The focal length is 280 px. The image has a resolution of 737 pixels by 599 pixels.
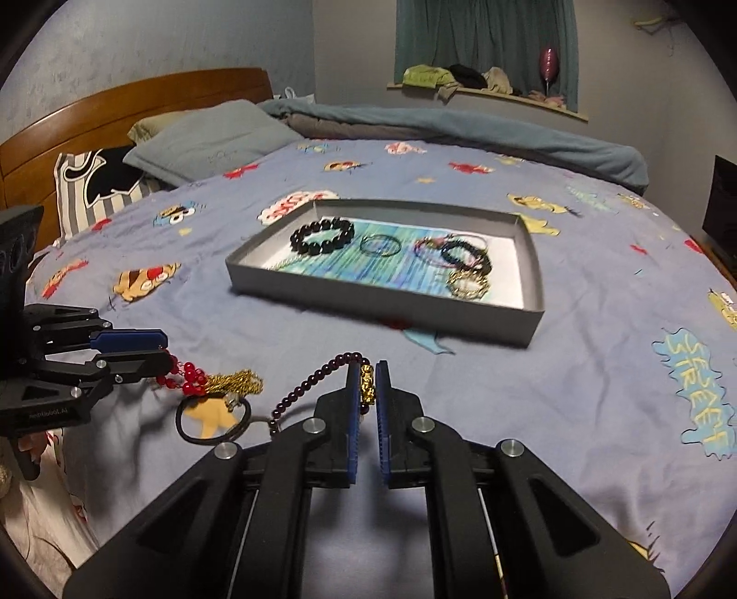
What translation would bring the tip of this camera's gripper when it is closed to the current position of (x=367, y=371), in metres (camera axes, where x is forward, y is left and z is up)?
(0.004, 0.000, 0.003)

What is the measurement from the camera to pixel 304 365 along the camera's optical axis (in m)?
0.194

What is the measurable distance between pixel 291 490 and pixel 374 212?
1.190 feet

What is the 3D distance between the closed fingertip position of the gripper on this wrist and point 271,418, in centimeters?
7.4

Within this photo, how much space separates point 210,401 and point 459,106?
2371 millimetres

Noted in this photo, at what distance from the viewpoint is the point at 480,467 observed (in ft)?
0.218

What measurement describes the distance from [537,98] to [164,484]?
9.265ft

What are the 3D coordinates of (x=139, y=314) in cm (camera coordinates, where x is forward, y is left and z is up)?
(23.5, 24.3, -1.3)

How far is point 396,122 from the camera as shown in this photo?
39.38 inches

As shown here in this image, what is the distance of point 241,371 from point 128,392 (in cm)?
11.3

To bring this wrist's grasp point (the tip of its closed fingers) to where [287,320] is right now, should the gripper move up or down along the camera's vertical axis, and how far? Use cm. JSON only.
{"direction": "up", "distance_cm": 2.1}

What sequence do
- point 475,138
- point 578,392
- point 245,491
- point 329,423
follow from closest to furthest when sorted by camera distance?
point 245,491 < point 329,423 < point 578,392 < point 475,138

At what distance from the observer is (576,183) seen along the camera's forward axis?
2.046ft

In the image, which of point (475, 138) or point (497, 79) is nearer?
point (475, 138)

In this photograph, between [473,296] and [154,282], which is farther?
[154,282]

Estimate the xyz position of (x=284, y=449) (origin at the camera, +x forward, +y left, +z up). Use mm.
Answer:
(69, 22, -41)

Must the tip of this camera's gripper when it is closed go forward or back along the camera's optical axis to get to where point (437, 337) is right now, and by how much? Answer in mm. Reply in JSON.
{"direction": "forward", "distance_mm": 77}

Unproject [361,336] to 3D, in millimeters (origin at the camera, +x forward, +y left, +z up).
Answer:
(213, 2, -26)

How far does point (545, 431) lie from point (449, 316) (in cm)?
10.6

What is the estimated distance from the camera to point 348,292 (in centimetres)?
22.2

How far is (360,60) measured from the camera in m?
1.698

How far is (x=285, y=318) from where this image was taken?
9.38 inches

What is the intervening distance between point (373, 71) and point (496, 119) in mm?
1479

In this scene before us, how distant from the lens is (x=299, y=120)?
1116mm

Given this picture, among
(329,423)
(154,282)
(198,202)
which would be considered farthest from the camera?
(198,202)

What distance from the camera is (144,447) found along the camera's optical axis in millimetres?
134

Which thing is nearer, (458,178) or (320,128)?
(458,178)
